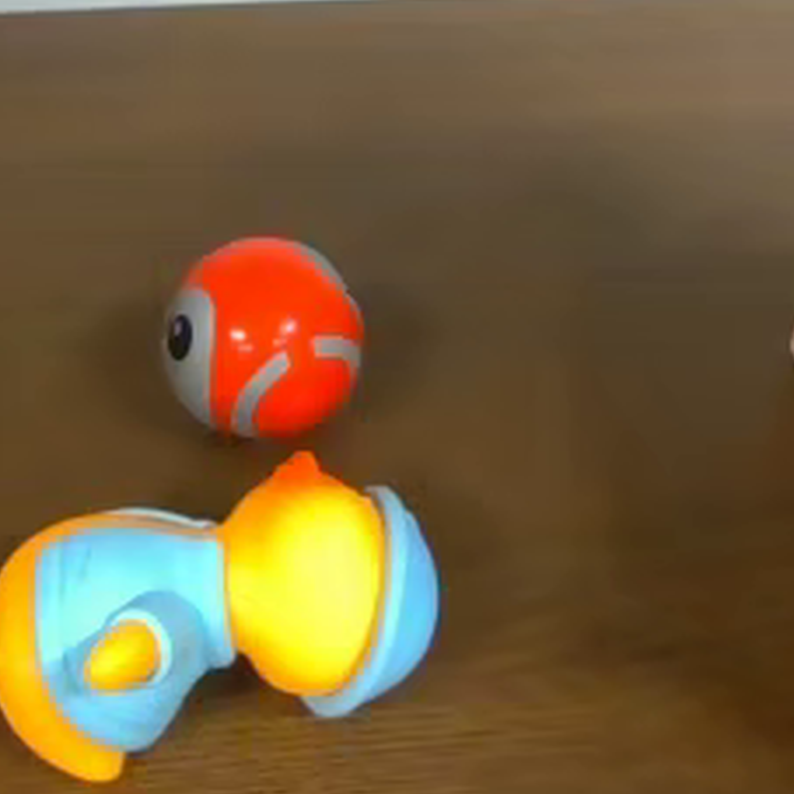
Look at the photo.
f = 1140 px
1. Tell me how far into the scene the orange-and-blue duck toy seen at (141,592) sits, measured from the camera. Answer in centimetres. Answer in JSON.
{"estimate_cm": 23.7}
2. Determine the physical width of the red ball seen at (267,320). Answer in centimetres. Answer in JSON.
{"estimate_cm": 5.5}
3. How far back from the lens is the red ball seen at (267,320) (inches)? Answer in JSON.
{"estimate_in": 12.2}
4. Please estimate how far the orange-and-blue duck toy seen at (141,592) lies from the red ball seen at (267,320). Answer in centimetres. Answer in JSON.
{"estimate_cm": 9.5}
